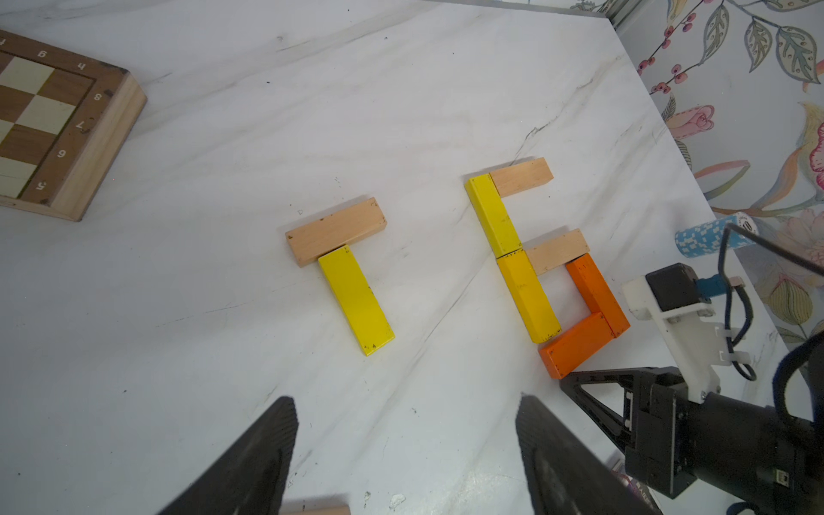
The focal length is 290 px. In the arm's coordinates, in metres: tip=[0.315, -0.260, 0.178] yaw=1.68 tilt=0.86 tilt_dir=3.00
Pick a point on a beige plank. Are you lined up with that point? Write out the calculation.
Beige plank: at (356, 222)
Where the gripper would land if it went straight down: (353, 384)
Error right in the picture ≈ -0.008 m
Error up in the picture ≈ 0.132 m
Picture right, in the arm's axes = (cos(yaw), sin(yaw)) = (cos(1.68), sin(1.68)) = (-0.109, 0.994)
Picture up, in the arm's axes = (-sin(yaw), cos(yaw)) = (-0.994, -0.109)
Move = error right × picture right + error up × picture up = -0.008 × (-0.109, 0.994) + 0.132 × (-0.994, -0.109) = (-0.130, -0.022) m
New position = tip + move = (0.315, -0.260) + (-0.130, -0.022) = (0.185, -0.282) m
Distance to move = √((-0.130)² + (-0.022)²) = 0.132 m
Lined up (within 0.02 m)? 0.132 ≥ 0.02, so no
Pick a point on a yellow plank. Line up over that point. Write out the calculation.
Yellow plank: at (339, 265)
Where the gripper would land if it went straight down: (353, 384)
Error right in the picture ≈ -0.020 m
Error up in the picture ≈ 0.092 m
Picture right, in the arm's axes = (cos(yaw), sin(yaw)) = (cos(1.68), sin(1.68)) = (-0.109, 0.994)
Picture up, in the arm's axes = (-sin(yaw), cos(yaw)) = (-0.994, -0.109)
Move = error right × picture right + error up × picture up = -0.020 × (-0.109, 0.994) + 0.092 × (-0.994, -0.109) = (-0.089, -0.030) m
New position = tip + move = (0.315, -0.260) + (-0.089, -0.030) = (0.226, -0.290) m
Distance to move = √((-0.089)² + (-0.030)²) = 0.094 m
Lined up before the move (within 0.02 m)? 0.094 ≥ 0.02, so no
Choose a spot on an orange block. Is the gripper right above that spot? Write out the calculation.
Orange block: at (571, 349)
Where the gripper would land if it went straight down: (353, 384)
Error right in the picture ≈ 0.216 m
Error up in the picture ≈ 0.028 m
Picture right, in the arm's axes = (cos(yaw), sin(yaw)) = (cos(1.68), sin(1.68)) = (-0.109, 0.994)
Picture up, in the arm's axes = (-sin(yaw), cos(yaw)) = (-0.994, -0.109)
Move = error right × picture right + error up × picture up = 0.216 × (-0.109, 0.994) + 0.028 × (-0.994, -0.109) = (-0.051, 0.212) m
New position = tip + move = (0.315, -0.260) + (-0.051, 0.212) = (0.264, -0.048) m
Distance to move = √((-0.051)² + 0.212²) = 0.218 m
Lined up (within 0.02 m)? 0.218 ≥ 0.02, so no
